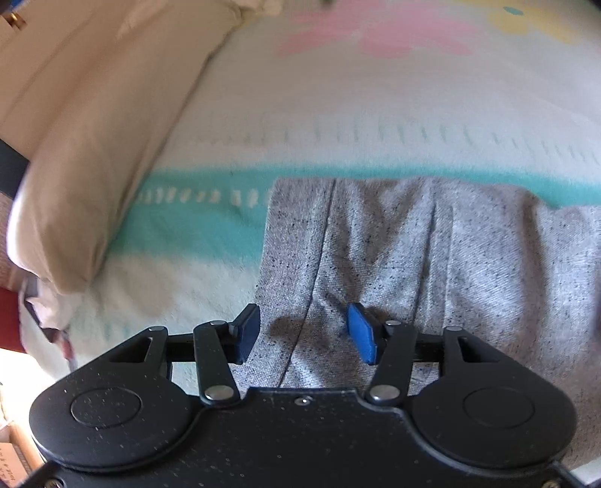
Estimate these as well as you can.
[INFO] nearer of the beige pillow near (x=94, y=150) and the grey pants near (x=413, y=255): The grey pants
[INFO] sensor-to-pixel (x=478, y=227) distance: 0.154 m
[INFO] nearer to lens (pixel (x=264, y=379) / pixel (x=255, y=68)): Pixel (x=264, y=379)
[INFO] distance to pixel (x=429, y=108) minus distance to pixel (x=396, y=381): 0.159 m
